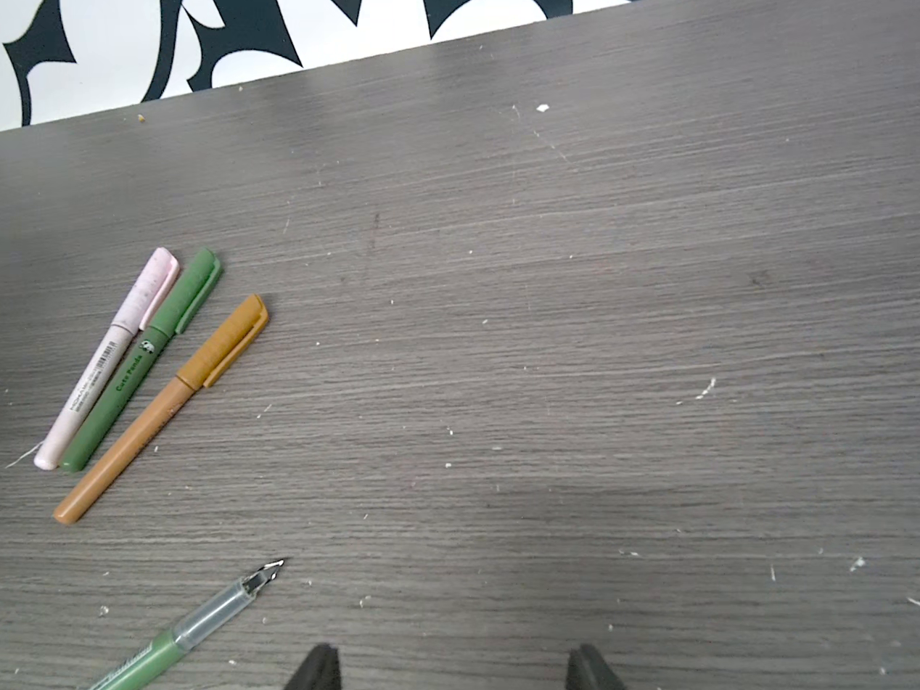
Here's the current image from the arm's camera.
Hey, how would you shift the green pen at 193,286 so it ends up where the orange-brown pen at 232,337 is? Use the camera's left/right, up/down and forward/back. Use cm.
right 3.7, down 3.2, back 3.0
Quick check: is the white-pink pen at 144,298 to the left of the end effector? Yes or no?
yes
